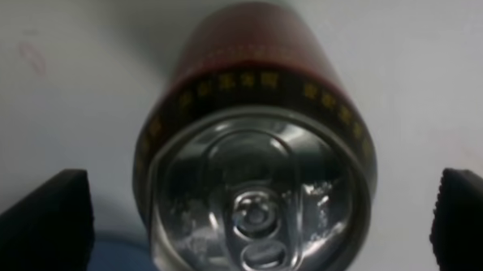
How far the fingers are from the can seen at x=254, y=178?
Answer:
1.2 centimeters
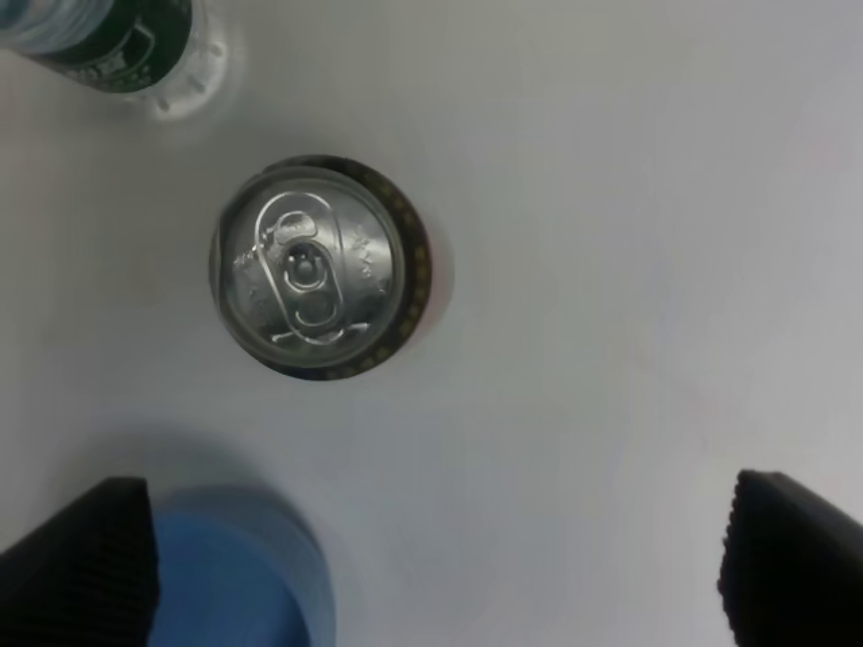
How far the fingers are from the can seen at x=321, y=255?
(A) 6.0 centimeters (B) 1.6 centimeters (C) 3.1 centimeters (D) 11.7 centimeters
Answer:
D
